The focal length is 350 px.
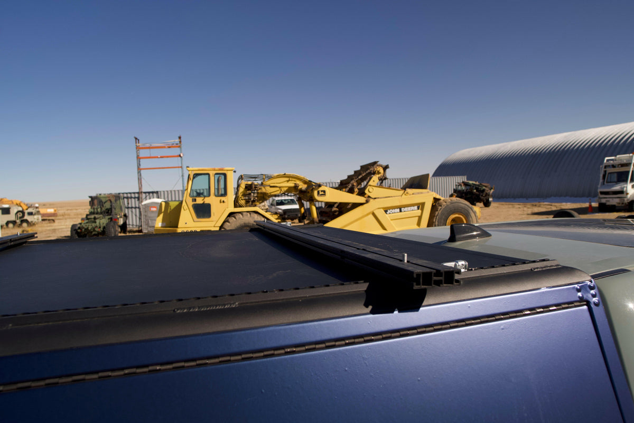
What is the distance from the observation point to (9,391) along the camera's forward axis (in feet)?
2.67

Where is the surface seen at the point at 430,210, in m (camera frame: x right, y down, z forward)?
(3.53, -0.04, 10.88)

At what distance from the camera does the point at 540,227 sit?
3441 mm

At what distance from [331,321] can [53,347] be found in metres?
0.71

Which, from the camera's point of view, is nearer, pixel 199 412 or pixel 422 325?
pixel 199 412

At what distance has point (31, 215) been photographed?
2809 cm

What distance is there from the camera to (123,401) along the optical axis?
2.82 ft

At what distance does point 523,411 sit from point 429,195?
397 inches

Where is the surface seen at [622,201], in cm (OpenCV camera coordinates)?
(1848, -59, 2128)

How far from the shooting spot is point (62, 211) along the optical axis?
58.8 metres

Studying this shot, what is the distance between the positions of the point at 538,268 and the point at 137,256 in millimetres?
1995

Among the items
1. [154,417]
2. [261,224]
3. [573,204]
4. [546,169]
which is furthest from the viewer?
[546,169]

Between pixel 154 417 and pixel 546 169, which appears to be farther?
pixel 546 169

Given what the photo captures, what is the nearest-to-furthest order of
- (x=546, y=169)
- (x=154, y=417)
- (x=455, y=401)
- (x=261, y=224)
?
(x=154, y=417) < (x=455, y=401) < (x=261, y=224) < (x=546, y=169)

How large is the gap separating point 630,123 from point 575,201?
1002 cm

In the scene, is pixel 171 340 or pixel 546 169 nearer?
pixel 171 340

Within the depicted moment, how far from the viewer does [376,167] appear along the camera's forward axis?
11383 mm

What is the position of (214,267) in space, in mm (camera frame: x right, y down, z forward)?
(-479, 261, 1646)

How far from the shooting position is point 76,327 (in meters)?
0.92

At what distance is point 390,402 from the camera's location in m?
1.01

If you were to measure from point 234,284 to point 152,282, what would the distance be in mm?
361

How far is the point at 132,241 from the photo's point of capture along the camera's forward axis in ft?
8.61

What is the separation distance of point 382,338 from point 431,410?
251mm
